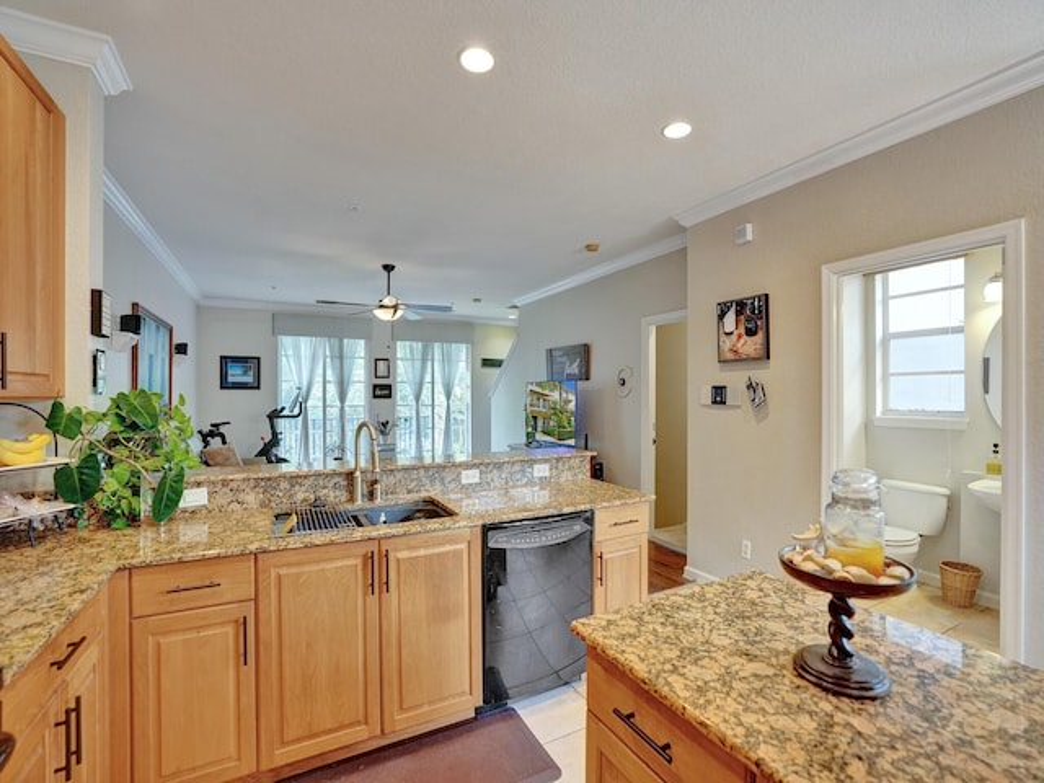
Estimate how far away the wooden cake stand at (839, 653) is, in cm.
91.4
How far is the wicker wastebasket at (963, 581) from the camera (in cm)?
307.6
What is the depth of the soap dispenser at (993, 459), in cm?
313.5
